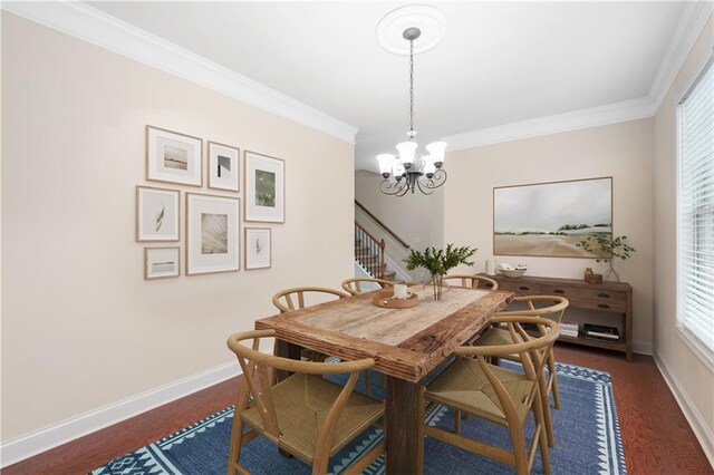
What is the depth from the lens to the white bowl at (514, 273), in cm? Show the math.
Edges: (499, 273), (526, 272)
True size across the view ≈ 31.0 cm
Apparent size = √((526 - 499)² + (273 - 272)²) = 27 px
Focal length ≈ 320 px
Distance from the camera = focal length × true size / apparent size = 320 × 31.0 / 27 = 367.4 cm
